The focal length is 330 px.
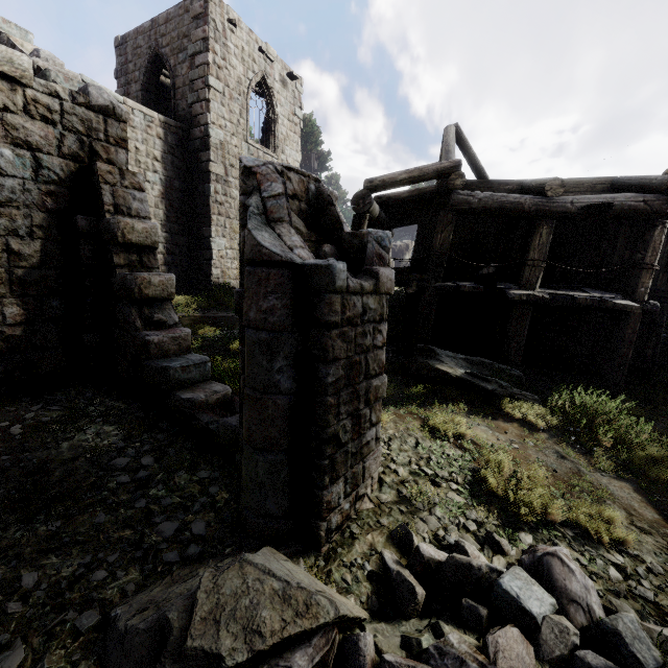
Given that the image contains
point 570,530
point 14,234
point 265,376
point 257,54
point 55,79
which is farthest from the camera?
point 257,54

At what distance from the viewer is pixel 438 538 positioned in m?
3.82

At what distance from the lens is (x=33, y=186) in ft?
18.1

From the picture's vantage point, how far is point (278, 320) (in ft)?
10.4

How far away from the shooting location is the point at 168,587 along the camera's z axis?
2.96m

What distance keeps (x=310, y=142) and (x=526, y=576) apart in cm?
4804

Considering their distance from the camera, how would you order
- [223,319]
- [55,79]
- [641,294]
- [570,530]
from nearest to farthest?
[570,530] → [55,79] → [641,294] → [223,319]

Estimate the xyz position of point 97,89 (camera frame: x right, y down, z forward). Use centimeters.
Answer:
(-432, -447, 610)

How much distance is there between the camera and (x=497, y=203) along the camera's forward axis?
26.5 ft

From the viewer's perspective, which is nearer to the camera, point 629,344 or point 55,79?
point 55,79

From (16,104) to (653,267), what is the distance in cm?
1256

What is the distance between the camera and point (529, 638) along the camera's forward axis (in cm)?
261

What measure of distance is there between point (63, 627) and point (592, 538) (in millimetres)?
5597

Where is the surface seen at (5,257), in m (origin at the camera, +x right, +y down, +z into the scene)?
(-5.26, -1.23, 5.35)

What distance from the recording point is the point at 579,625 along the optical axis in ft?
9.32

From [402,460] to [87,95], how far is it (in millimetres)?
8379

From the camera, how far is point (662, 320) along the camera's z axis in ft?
31.0

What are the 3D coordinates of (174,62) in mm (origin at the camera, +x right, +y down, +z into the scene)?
(-6277, -10723, 13172)

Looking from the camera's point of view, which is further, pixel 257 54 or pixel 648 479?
pixel 257 54

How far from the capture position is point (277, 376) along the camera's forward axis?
10.7ft

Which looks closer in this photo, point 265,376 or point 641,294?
point 265,376

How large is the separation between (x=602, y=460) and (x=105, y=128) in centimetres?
1071

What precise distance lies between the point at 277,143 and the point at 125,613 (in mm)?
17495
